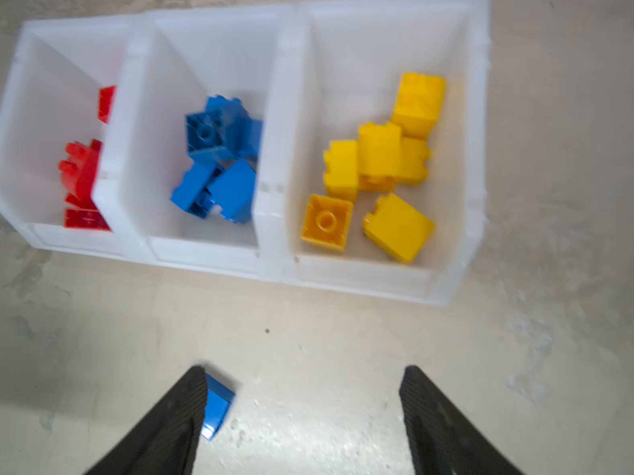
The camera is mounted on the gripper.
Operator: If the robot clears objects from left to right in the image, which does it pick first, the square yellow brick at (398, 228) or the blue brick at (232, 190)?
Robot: The blue brick
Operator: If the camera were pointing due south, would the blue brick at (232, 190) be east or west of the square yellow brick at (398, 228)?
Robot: East
